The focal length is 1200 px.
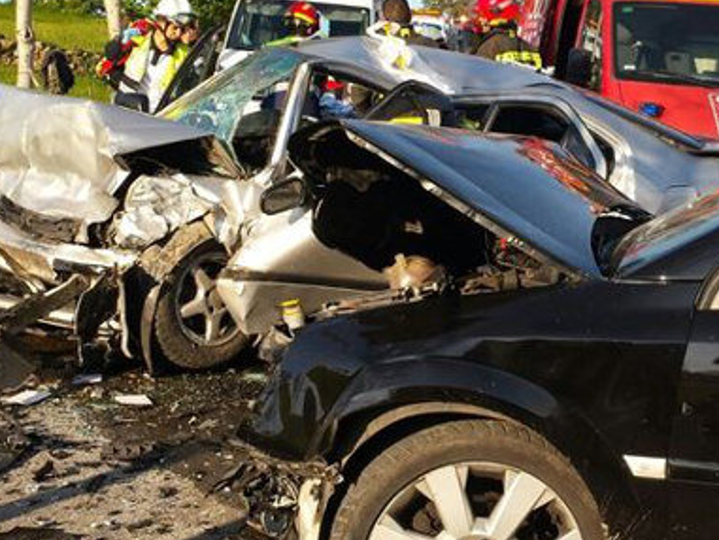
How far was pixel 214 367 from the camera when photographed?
641 centimetres

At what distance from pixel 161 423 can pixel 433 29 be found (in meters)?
16.6

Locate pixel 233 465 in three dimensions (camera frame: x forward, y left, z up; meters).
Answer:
(5.09, 0.52, -0.81)

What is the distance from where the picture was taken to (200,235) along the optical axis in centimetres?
627

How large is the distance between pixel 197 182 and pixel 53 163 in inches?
36.9

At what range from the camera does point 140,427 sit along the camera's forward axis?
5.69m

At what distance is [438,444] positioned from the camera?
3.14 meters

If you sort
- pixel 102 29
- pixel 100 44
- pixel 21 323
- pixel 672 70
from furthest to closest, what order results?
pixel 102 29 > pixel 100 44 > pixel 672 70 > pixel 21 323

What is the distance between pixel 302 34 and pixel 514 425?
9348mm

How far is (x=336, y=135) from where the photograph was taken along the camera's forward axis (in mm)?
3958

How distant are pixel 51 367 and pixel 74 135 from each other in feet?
4.13

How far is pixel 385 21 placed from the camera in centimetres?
1055

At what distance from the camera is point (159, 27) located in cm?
1200

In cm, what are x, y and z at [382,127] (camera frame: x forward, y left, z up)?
(375, -7, 45)

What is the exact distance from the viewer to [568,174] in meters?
4.44

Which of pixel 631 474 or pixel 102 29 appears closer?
pixel 631 474

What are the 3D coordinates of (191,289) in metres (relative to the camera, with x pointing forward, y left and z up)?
(6.32, 0.86, -0.10)

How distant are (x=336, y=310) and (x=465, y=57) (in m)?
3.91

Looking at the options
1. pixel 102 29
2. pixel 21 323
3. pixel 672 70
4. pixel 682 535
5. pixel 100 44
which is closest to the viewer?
pixel 682 535

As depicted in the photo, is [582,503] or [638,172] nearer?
[582,503]

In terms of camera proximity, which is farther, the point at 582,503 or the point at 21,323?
the point at 21,323

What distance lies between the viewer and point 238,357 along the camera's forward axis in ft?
21.4

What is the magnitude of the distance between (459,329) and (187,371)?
342cm
